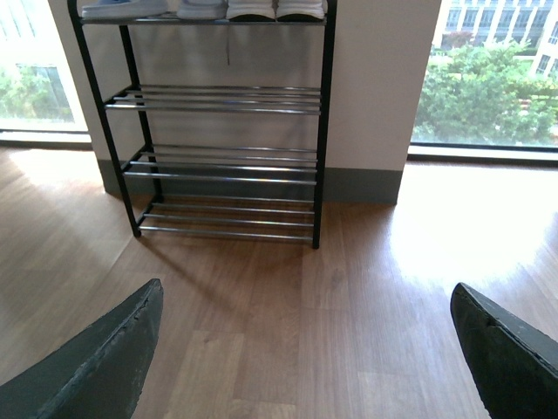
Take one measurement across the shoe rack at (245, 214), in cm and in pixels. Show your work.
Physical span ≈ 52.9 cm
Edges: (101, 124), (328, 124)
Apparent span = 328 − 101 = 227 px
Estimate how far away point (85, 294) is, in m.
0.774
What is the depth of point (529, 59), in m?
1.181
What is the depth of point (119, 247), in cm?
91.3
